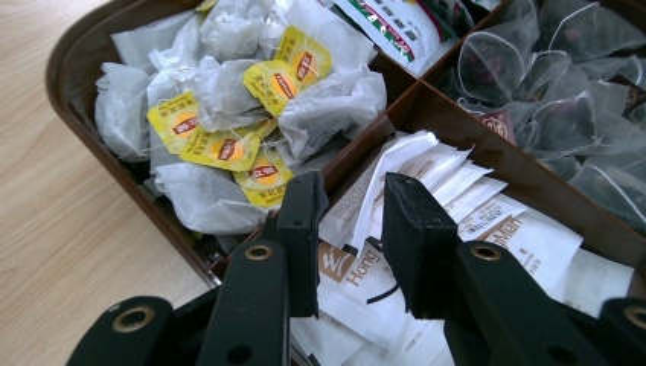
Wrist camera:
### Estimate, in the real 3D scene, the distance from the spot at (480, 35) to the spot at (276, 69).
10.1cm

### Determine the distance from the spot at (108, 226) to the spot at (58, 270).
3.0cm

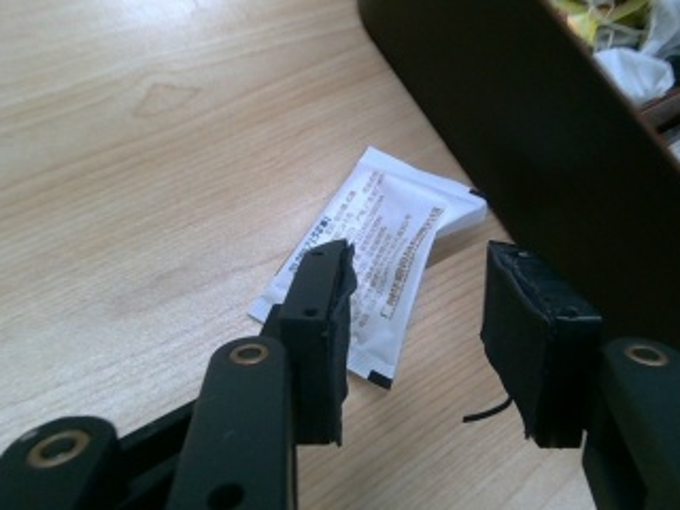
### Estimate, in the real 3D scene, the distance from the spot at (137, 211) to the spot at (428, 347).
9.5cm

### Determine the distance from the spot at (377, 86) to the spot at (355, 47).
1.9cm

